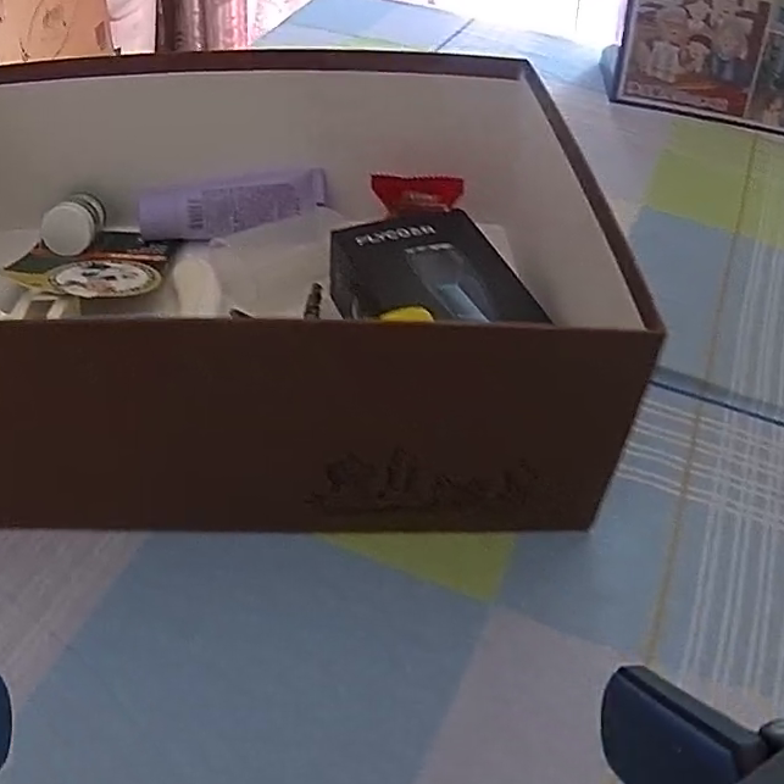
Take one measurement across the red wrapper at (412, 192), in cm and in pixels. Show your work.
True size ≈ 5.1 cm
Opposite edges: (372, 192), (463, 194)
Apparent size = √((463 - 372)² + (194 - 192)²) = 91 px
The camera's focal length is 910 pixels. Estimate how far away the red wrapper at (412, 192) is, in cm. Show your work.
Distance from the camera = focal length · true size / apparent size = 910 · 5.1 / 91 = 51.0 cm
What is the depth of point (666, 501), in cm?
40.7
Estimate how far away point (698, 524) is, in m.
0.397
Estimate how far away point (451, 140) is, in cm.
51.0
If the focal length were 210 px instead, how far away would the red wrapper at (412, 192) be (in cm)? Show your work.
Distance from the camera = focal length · true size / apparent size = 210 · 5.1 / 91 = 11.8 cm
